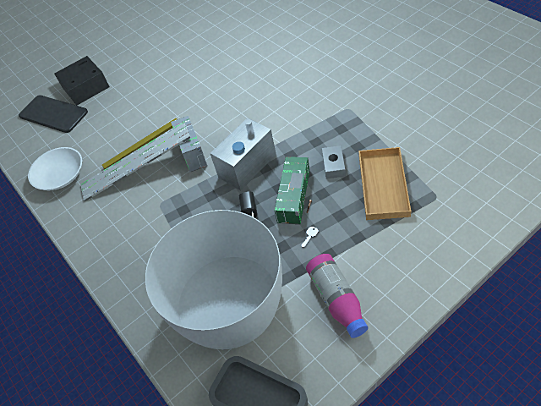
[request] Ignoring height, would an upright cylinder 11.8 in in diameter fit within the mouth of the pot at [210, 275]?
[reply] No
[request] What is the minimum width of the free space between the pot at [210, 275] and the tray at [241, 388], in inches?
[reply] 0.6
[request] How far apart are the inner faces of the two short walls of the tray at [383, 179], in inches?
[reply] 5.7
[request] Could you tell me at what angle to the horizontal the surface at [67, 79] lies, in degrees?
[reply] 1
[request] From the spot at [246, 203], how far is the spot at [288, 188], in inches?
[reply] 3.2
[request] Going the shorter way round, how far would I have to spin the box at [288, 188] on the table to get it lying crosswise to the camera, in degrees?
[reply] 80
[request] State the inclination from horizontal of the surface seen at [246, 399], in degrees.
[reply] 0
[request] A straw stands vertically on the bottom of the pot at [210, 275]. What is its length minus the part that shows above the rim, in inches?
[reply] 4.5
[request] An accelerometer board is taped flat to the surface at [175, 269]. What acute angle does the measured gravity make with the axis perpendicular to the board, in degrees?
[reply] 78
